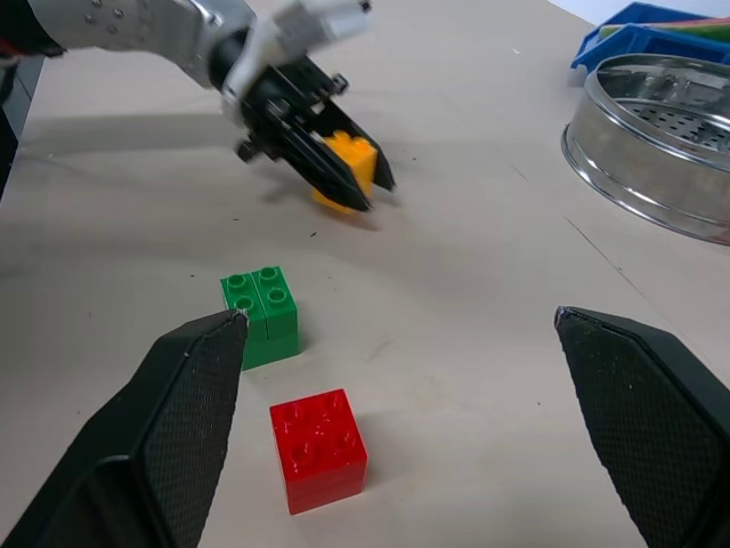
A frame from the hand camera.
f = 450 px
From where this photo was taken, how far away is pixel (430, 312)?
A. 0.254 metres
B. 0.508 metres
A
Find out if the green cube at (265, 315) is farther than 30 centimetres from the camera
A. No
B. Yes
A
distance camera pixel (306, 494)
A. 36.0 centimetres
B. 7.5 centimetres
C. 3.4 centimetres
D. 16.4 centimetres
D
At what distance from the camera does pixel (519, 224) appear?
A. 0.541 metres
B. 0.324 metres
B
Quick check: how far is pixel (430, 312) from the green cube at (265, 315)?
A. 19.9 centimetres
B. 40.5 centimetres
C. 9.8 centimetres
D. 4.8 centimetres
C
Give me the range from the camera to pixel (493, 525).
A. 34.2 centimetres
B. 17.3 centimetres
B
